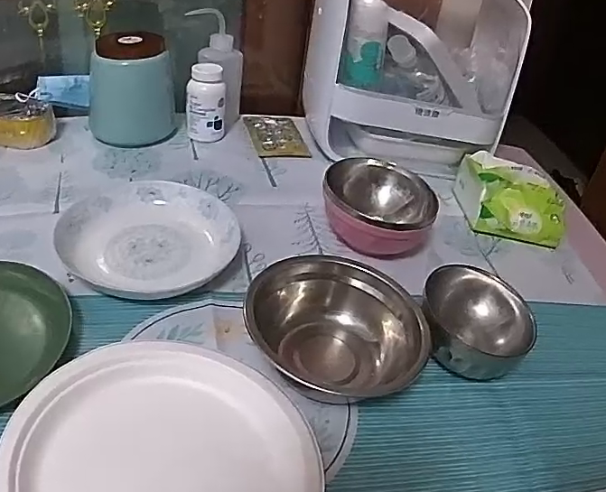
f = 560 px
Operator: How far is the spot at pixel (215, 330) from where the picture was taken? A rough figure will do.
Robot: around 47 cm
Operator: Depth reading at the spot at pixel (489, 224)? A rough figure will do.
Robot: around 66 cm
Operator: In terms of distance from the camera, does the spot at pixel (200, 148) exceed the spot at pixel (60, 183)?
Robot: yes
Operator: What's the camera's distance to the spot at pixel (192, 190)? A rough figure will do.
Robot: around 58 cm
